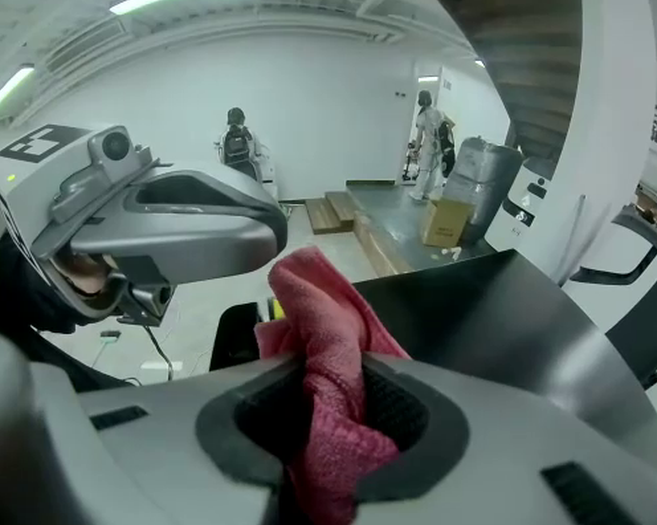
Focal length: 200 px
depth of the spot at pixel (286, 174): 2.91 m
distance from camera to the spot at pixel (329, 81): 2.18 m
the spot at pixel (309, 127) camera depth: 2.55 m
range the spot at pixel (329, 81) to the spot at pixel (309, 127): 0.73 m
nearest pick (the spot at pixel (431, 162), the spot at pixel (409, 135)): the spot at pixel (431, 162)
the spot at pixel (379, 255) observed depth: 1.92 m
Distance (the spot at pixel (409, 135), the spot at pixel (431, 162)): 0.83 m
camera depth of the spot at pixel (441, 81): 2.20 m
